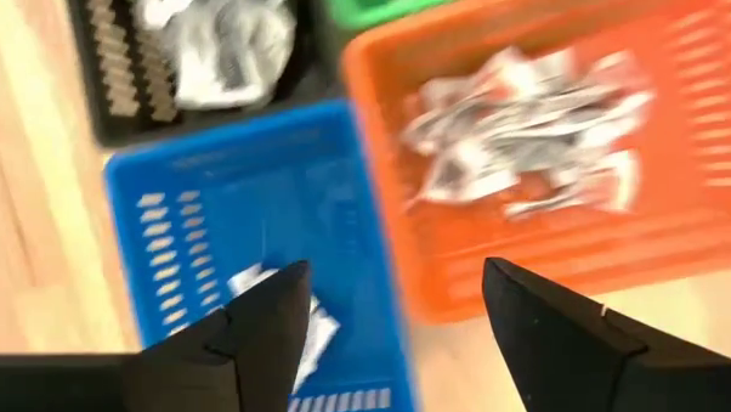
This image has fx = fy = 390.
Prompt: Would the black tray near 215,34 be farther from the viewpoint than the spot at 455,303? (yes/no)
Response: Yes.

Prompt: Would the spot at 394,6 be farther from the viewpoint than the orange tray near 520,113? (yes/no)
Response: No.

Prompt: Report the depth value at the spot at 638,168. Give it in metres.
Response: Approximately 0.185m.

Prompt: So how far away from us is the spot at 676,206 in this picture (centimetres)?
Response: Approximately 18.4cm.

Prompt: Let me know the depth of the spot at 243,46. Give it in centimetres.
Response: Approximately 18.1cm.

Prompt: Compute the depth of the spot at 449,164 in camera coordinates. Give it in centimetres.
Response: Approximately 18.6cm.

